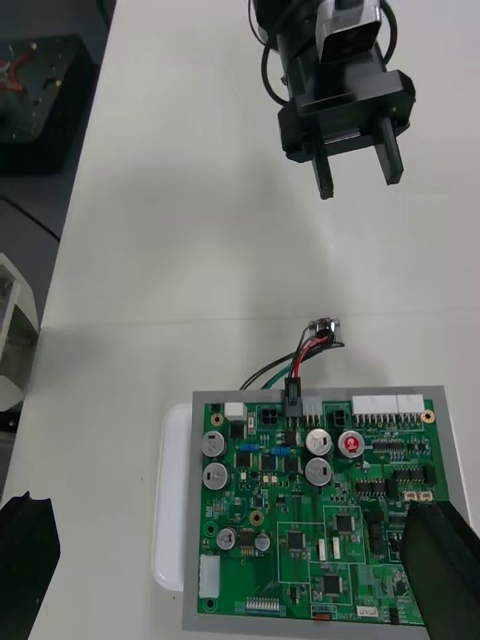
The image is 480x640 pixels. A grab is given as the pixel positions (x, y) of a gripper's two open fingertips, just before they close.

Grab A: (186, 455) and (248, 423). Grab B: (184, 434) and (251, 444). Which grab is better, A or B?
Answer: B

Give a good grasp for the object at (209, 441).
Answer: [[194, 440], [239, 445]]

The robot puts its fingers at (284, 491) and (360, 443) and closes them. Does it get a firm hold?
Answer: No

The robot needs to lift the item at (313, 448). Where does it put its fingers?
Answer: [[314, 416], [321, 500]]

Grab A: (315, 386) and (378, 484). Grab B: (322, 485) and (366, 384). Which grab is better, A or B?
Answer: A

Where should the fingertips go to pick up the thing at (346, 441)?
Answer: [[322, 396], [366, 474]]

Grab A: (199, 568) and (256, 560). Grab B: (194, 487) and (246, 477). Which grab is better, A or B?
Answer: B

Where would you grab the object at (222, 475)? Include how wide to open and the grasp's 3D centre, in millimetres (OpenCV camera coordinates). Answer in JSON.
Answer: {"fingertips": [[191, 488], [247, 463]], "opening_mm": 44, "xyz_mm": [-11, 112, 283]}

